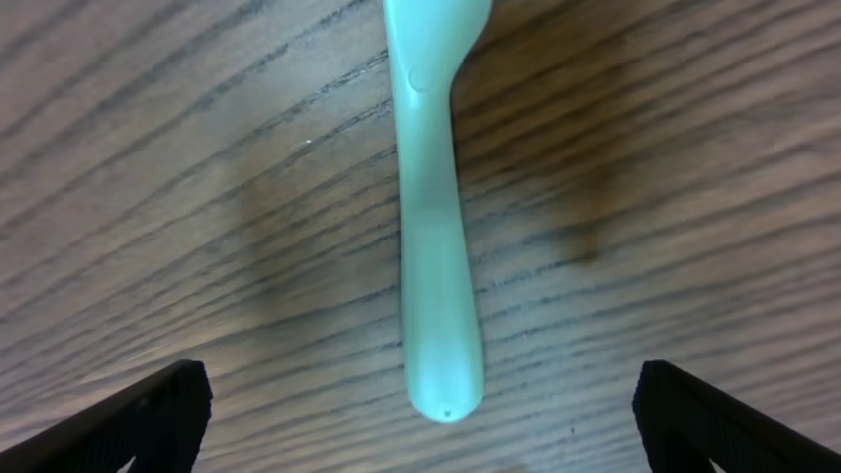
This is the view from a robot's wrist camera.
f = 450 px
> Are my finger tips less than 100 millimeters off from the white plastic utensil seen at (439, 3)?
Yes
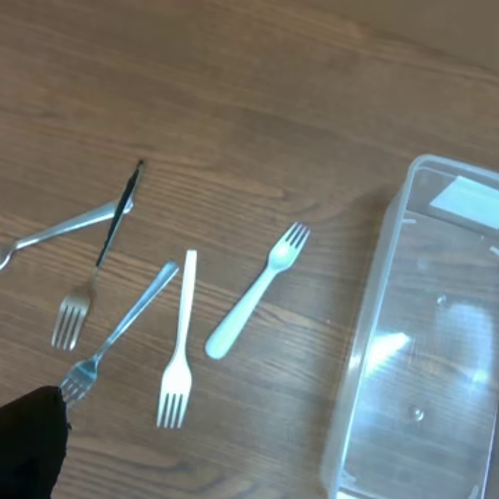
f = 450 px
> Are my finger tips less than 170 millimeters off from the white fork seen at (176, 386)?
No
